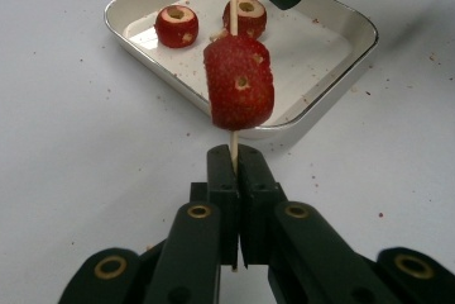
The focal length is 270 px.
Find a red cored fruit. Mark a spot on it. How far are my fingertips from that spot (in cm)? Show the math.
Where the fingertips would meet: pixel (228, 167), depth ~ 11.2 cm
Red cored fruit: pixel (176, 22), depth ~ 17.5 cm
Forward = object depth - fingertip depth = 17.5 - 11.2 = 6.3 cm
Right of the fingertips ~ -2.8 cm
Down from the fingertips ~ -9.0 cm
Total distance = sqrt(forward**2 + right**2 + down**2) = sqrt(6.3**2 + (-2.8)**2 + (-9.0)**2) = 11.3 cm
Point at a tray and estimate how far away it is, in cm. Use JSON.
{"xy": [320, 38], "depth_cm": 20.8}
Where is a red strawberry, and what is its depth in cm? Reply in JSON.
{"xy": [250, 14], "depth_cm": 18.4}
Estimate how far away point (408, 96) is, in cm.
18.4
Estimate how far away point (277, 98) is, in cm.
17.0
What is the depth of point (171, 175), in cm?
14.0
